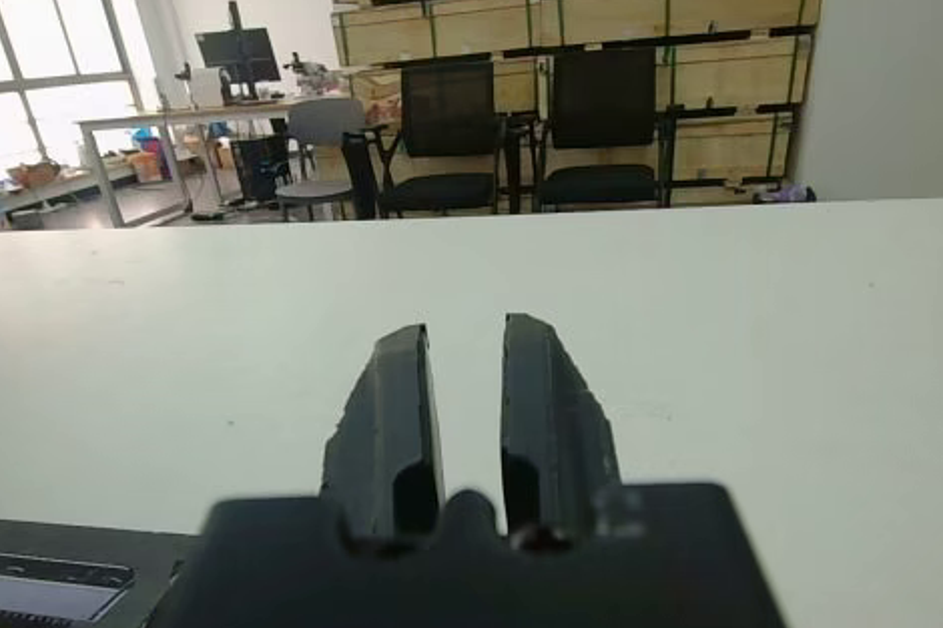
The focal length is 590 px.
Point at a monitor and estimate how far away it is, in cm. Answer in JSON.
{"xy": [245, 53], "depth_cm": 324.1}
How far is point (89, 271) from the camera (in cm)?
63.6
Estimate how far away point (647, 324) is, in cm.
39.5
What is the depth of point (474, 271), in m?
0.525
